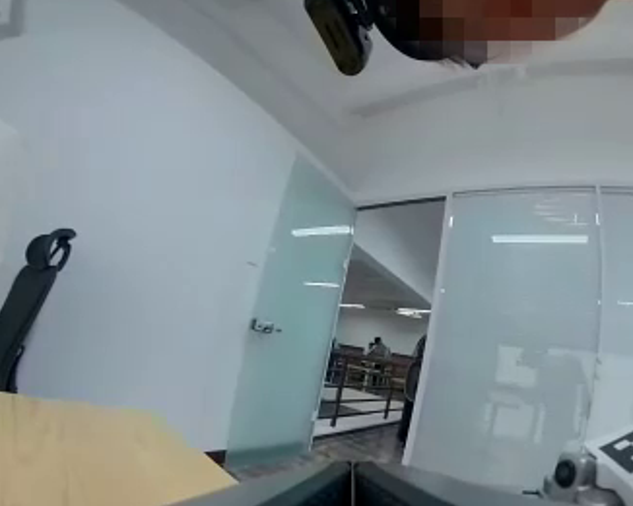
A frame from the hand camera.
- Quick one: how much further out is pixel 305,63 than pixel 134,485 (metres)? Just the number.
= 2.02
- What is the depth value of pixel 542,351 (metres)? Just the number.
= 1.35
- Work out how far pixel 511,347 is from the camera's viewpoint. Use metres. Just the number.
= 1.47
